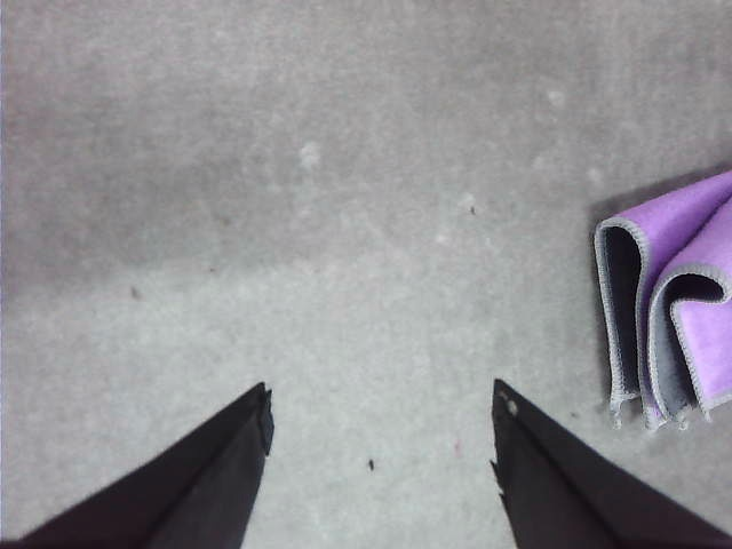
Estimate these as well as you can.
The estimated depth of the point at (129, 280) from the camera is 19.9 centimetres.
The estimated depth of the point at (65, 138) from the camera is 18.8 centimetres.
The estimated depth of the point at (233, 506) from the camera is 10.1 centimetres.
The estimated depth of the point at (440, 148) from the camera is 23.9 centimetres.
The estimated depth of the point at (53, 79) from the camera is 18.5 centimetres.
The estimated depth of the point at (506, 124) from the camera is 25.0 centimetres.
